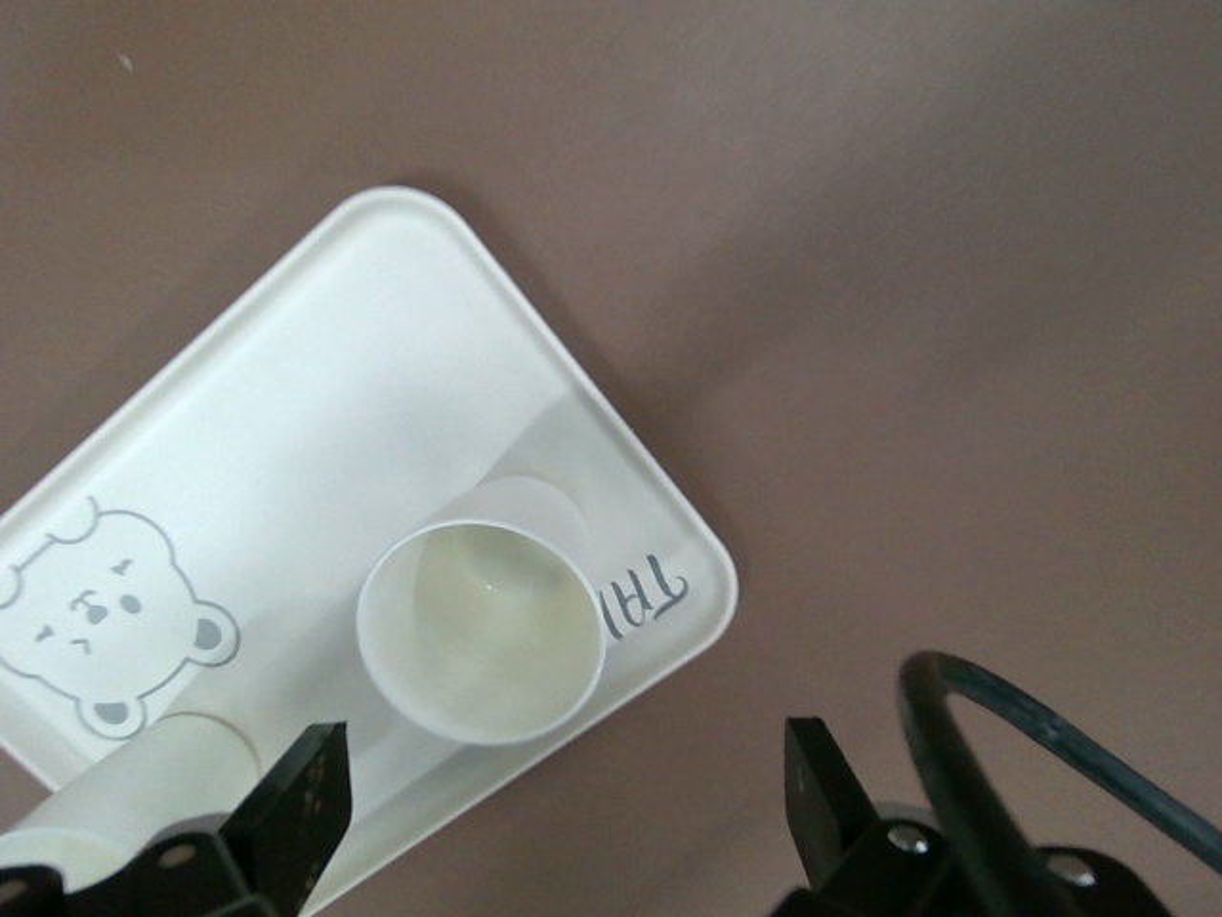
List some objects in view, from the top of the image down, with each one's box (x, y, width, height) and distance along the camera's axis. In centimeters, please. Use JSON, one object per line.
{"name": "white plastic tray", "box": [0, 187, 737, 722], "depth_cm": 30.3}
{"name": "white paper cup", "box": [0, 714, 258, 178], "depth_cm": 27.9}

